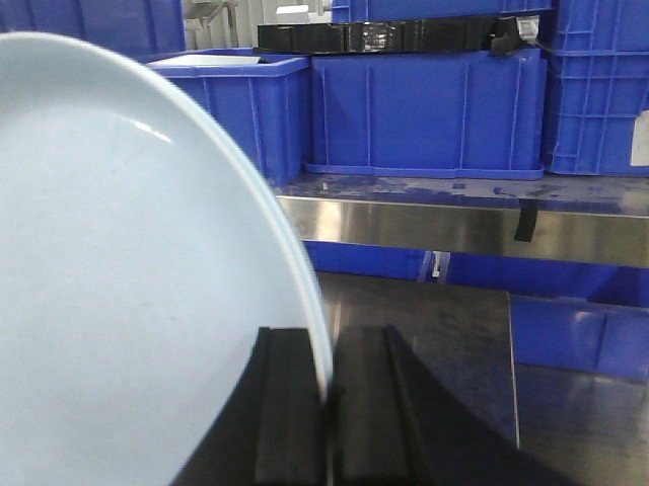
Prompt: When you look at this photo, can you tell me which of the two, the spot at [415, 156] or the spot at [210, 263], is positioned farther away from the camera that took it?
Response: the spot at [415, 156]

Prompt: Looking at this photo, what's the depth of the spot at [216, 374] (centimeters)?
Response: 15.4 centimeters

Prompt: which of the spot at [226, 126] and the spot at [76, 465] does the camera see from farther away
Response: the spot at [226, 126]

